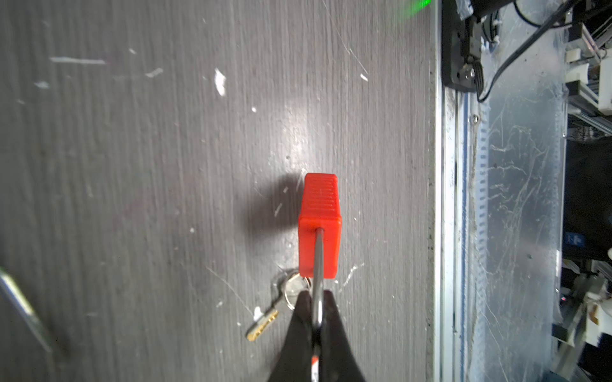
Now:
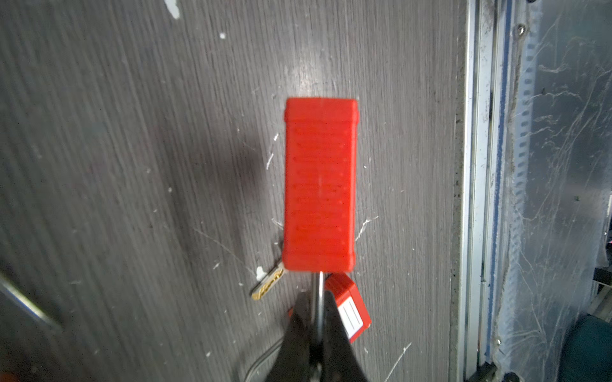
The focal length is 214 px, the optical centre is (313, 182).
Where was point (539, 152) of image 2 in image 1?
[495, 214]
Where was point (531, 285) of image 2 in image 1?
[497, 338]
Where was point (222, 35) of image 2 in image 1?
[253, 109]
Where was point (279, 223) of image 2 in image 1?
[280, 266]
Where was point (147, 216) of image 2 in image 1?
[168, 253]
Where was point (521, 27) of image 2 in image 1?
[475, 117]
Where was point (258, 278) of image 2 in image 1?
[255, 318]
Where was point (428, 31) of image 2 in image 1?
[407, 114]
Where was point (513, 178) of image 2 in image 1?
[476, 236]
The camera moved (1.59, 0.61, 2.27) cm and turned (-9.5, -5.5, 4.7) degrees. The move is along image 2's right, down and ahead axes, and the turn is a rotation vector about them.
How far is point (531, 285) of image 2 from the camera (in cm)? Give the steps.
Match in image 1: (497, 338)
Lens distortion: small, but non-square pixels can throw off triangulation
Depth by eye ≈ 32.4 cm
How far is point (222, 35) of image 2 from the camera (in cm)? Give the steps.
Match in image 1: (253, 109)
Lens distortion: small, but non-square pixels can throw off triangulation
Depth by eye ≈ 10.4 cm
